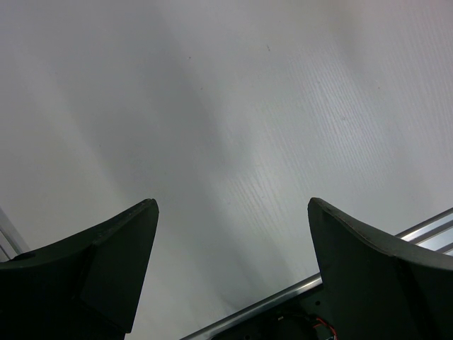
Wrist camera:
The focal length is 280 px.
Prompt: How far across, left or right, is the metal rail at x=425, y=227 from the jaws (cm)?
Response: 25 cm right to line up with the metal rail at x=425, y=227.

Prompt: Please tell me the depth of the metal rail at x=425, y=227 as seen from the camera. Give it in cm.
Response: 35 cm or so.

